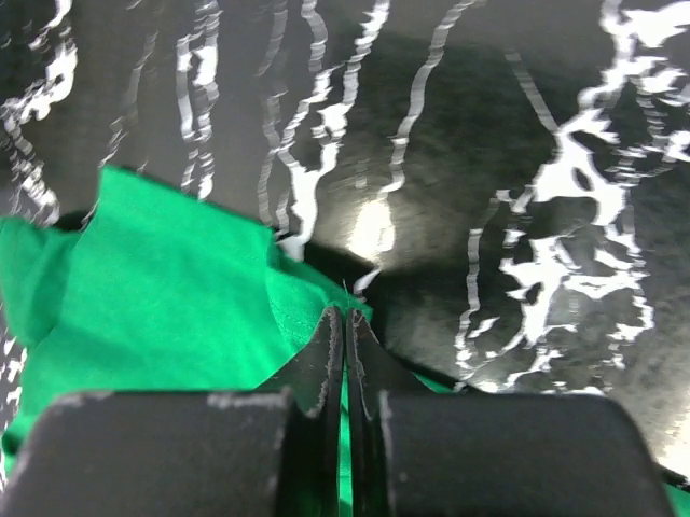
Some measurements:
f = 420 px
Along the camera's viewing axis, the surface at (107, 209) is 21.1 centimeters out.
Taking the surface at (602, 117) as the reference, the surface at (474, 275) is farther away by 2.4 centimeters.
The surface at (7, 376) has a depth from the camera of 28.2 centimeters.
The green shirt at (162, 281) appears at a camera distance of 20.3 centimeters.
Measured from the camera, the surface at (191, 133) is 19.3 centimeters away.
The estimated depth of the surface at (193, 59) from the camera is 18.5 centimeters.
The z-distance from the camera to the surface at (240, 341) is 19.2 centimeters.
